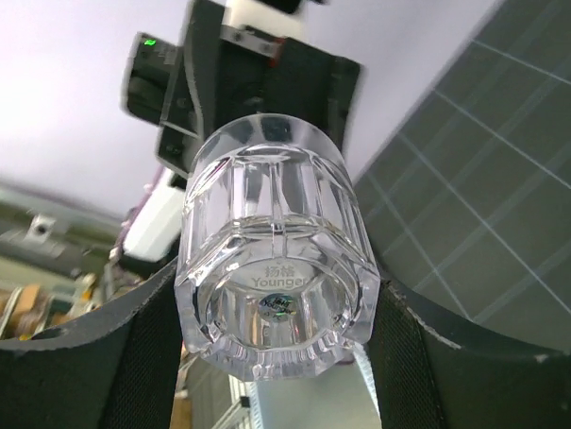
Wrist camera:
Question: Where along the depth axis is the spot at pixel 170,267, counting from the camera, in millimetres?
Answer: 129 mm

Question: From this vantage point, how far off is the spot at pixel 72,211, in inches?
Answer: 31.6 in

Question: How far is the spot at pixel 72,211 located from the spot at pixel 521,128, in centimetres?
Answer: 87.2 cm

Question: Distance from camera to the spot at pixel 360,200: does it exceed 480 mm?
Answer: Yep

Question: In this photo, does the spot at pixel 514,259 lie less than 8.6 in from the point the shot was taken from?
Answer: Nope

